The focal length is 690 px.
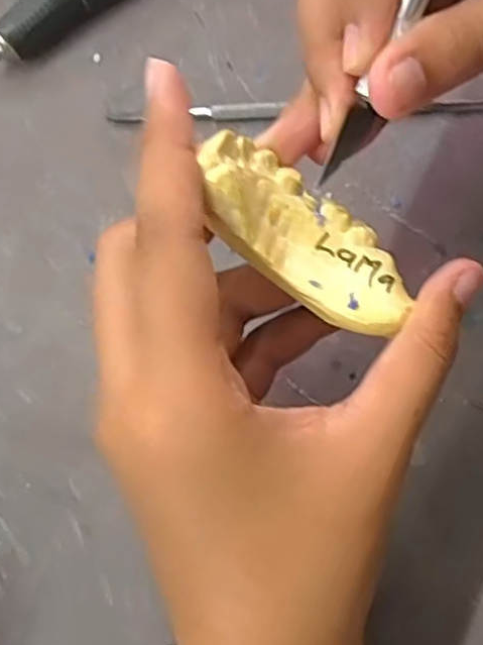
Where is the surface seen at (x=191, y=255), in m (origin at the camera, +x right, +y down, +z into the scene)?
(-0.011, -0.015, 0.156)

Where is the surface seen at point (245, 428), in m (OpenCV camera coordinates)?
(0.001, 0.024, 0.156)

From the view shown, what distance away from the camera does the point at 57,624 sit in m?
0.228

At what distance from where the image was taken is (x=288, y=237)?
180 mm

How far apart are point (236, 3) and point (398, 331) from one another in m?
0.175

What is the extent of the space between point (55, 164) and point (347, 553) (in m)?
0.184

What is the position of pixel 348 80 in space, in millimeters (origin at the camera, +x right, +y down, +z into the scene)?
(27, -59, 169)

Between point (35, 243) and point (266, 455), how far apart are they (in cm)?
14.5

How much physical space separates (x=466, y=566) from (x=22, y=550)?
14.5cm

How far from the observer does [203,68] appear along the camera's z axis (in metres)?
0.274

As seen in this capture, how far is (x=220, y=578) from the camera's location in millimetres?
160

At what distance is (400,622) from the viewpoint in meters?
0.216

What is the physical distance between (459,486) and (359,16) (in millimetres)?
147

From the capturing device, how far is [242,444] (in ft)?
0.508

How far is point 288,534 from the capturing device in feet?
0.517

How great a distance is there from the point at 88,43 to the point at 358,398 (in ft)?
0.641

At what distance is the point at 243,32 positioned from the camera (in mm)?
278

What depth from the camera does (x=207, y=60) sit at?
0.902 ft
